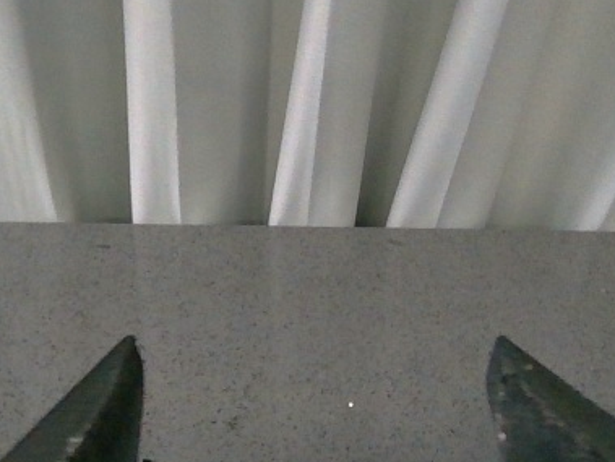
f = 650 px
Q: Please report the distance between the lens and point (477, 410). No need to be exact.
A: Approximately 45 cm
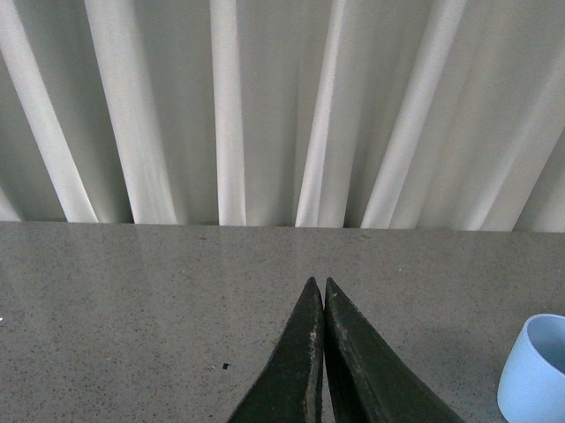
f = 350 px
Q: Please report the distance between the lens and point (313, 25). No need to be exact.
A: Approximately 47 cm
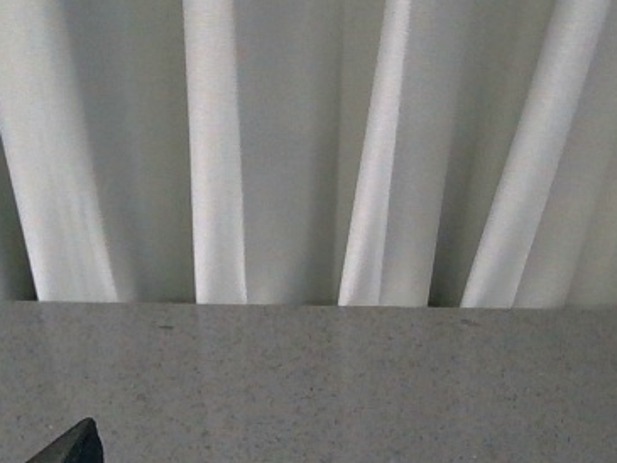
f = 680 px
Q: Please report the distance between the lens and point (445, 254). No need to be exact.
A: Approximately 63 cm
